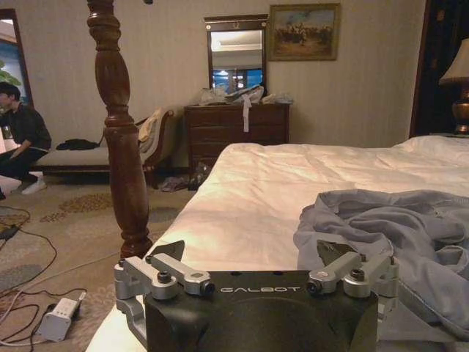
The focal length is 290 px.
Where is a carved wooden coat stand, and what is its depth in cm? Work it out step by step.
Location: (127, 180)
Edge pixels: (105, 130), (134, 125)
Size in pixels = √((134 − 105)² + (130 − 125)²) = 29 px
Real size ≈ 7.4 cm
Distance from the camera = focal length × real size ÷ size in pixels = 290 × 7.4 ÷ 29 = 74.0 cm
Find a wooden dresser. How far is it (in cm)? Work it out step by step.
Location: (214, 126)
Edge pixels: (187, 139), (288, 137)
Size in pixels = √((288 − 187)² + (139 − 137)²) = 101 px
Real size ≈ 115.7 cm
Distance from the camera = focal length × real size ÷ size in pixels = 290 × 115.7 ÷ 101 = 332.2 cm
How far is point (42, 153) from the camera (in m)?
3.30
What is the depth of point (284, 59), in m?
3.55
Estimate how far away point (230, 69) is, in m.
3.57
